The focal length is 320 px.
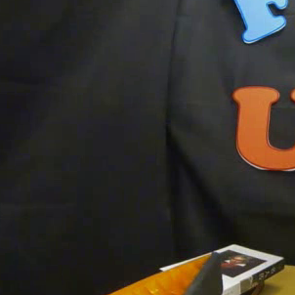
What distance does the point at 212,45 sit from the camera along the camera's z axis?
995 millimetres

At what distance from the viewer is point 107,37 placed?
0.897m

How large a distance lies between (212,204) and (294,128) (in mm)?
387

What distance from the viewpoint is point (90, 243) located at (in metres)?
0.914

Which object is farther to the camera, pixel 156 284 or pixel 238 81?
pixel 238 81

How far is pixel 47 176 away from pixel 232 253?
536 mm

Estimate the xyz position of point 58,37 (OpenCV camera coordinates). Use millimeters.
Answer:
(-282, -317, 815)

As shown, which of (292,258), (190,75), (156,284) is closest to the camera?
(156,284)

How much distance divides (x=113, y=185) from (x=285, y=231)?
534mm

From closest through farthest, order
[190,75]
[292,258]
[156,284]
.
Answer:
[156,284], [292,258], [190,75]

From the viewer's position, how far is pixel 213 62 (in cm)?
99.0

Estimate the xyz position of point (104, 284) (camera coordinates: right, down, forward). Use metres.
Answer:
(-0.190, 0.480, 0.929)

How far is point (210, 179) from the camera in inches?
38.58

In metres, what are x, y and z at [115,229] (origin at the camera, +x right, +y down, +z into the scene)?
(-0.118, 0.277, 0.955)

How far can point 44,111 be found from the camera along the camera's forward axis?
834 millimetres

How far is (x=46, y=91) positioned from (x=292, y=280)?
33.87 inches

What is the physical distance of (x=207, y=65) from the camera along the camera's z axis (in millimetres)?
994

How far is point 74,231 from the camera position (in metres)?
0.892

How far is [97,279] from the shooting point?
0.917 metres

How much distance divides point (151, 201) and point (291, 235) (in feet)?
1.501

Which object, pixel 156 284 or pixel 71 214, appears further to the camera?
pixel 71 214

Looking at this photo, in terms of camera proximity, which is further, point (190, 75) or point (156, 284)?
point (190, 75)

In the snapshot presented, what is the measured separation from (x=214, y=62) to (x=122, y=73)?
31.1cm
